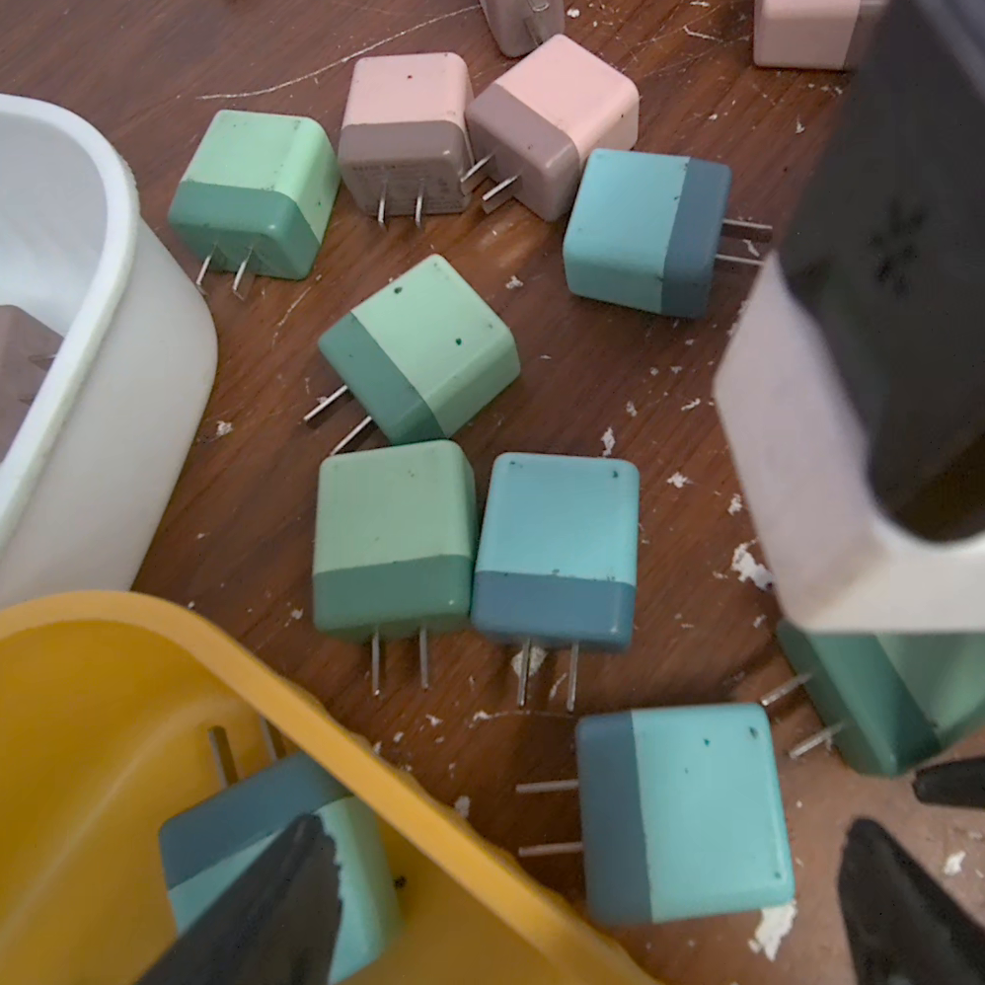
**Align with the blue plug: left or right?**
right

**Along the line the hand is pointing, how far ahead of the fingertips does the blue plug lie in centimetres? Number only.**
3.4

